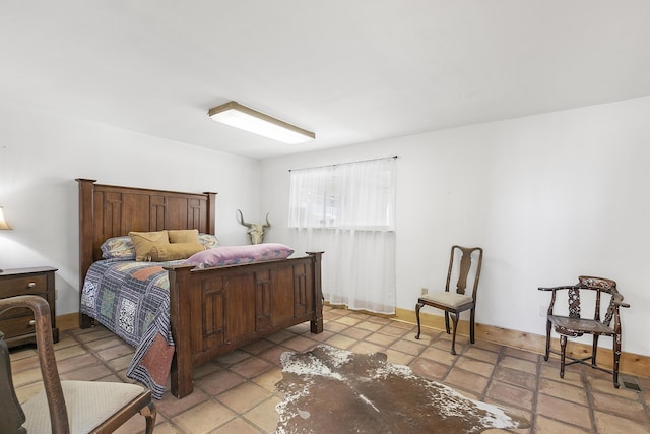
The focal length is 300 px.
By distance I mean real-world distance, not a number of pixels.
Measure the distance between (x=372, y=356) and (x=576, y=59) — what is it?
279 cm

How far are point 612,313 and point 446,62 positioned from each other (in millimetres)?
2443

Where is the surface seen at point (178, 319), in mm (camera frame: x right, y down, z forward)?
(-1034, 723, 2146)

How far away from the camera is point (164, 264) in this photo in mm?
3312

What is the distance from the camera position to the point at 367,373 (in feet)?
8.32

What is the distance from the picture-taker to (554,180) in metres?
2.99

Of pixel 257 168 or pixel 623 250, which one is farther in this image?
pixel 257 168

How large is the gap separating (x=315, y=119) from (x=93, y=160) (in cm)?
266

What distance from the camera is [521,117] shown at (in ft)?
10.4

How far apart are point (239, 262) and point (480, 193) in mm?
2666

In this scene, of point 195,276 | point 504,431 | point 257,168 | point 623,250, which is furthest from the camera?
point 257,168

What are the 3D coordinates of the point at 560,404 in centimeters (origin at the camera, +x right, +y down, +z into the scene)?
(166, 132, 216)

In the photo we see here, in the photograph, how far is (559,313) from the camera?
295 cm

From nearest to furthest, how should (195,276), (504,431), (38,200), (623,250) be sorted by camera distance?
(504,431)
(195,276)
(623,250)
(38,200)

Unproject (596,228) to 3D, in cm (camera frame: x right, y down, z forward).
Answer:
(249, 10, 279)

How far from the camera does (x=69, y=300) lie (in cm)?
341

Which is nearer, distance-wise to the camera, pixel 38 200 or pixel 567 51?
pixel 567 51

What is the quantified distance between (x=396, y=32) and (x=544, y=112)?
215cm

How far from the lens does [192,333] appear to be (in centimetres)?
228

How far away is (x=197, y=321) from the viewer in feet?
7.55

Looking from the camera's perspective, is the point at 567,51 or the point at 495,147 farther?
the point at 495,147

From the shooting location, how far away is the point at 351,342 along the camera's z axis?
10.5ft

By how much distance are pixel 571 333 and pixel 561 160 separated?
63.5 inches
